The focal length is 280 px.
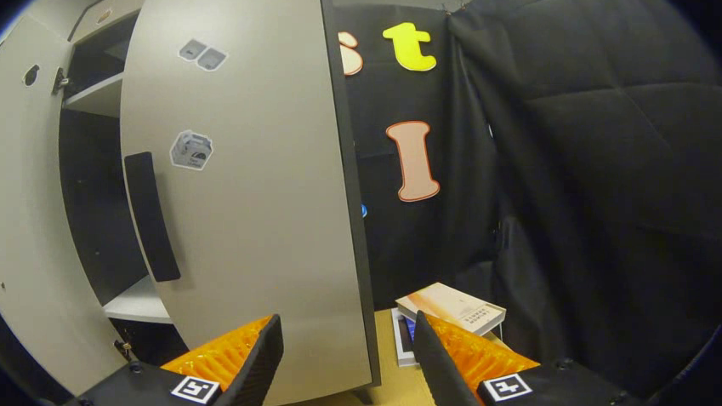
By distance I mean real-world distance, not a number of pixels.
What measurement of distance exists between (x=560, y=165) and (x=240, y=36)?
81.6cm

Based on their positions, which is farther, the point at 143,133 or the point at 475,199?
the point at 475,199

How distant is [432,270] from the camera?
0.97 metres

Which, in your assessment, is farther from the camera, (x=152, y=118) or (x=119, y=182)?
(x=119, y=182)

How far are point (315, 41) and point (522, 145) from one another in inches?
29.65

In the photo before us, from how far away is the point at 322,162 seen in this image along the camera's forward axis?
282 mm

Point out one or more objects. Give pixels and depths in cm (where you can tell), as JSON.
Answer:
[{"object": "white shelf", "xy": [138, 304], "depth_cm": 34.1}, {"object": "black handle", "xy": [150, 217]}]

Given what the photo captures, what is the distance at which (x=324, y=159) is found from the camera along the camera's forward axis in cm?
28.3

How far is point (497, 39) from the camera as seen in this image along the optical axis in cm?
67.3

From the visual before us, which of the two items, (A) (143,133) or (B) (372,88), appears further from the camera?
(B) (372,88)

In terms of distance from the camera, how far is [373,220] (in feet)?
2.85

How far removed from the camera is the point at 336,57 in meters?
0.27

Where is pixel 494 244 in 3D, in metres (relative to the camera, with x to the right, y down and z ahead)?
(0.523, 0.182, 0.952)

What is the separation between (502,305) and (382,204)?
67.5 cm

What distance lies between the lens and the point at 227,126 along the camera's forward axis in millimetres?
234

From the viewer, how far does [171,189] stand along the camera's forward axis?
0.703 ft

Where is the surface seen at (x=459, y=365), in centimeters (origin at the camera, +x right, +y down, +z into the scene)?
(4.0, 7.3, 8.4)

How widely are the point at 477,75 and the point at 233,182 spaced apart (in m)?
0.97
